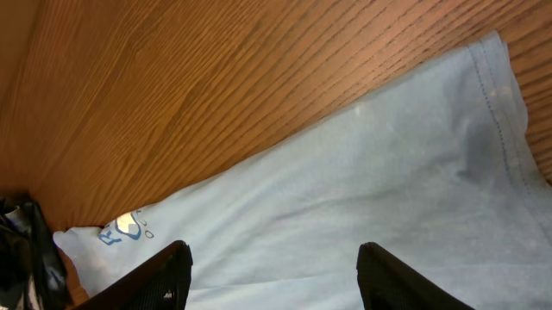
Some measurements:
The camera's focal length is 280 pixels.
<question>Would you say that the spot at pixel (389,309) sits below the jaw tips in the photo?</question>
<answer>yes</answer>
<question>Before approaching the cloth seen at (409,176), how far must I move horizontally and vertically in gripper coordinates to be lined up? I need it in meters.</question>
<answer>0.11 right and 0.04 down</answer>
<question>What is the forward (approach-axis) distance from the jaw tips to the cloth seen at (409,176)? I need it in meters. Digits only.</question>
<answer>0.12</answer>
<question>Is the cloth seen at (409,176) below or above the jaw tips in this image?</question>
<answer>above</answer>
